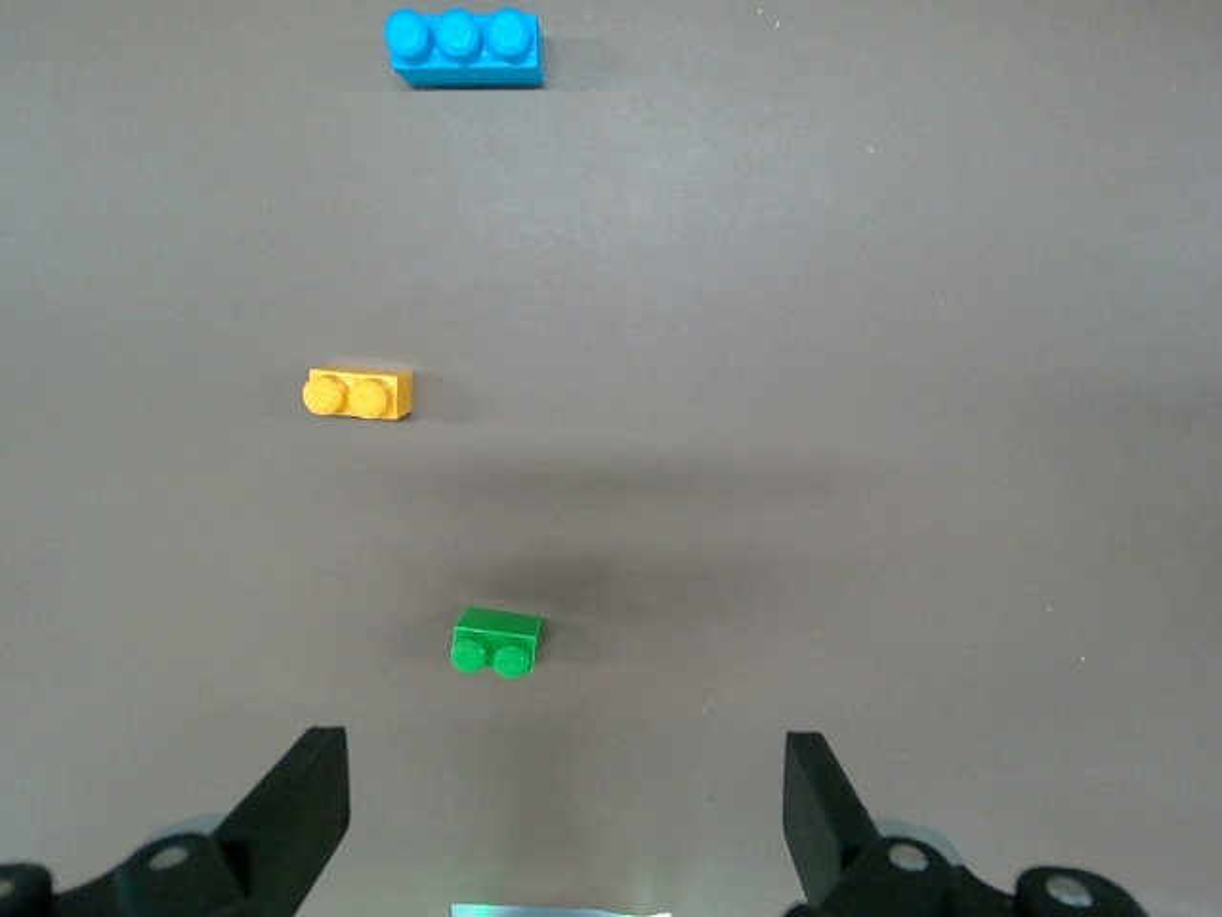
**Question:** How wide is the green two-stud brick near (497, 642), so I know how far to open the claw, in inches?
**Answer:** 1.7 in

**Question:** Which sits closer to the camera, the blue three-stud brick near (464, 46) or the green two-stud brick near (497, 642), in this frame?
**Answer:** the blue three-stud brick

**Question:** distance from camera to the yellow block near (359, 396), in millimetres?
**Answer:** 509 mm

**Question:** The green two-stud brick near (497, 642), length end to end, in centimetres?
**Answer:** 6.3 cm

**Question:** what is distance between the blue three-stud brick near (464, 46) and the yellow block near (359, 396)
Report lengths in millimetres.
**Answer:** 233 mm

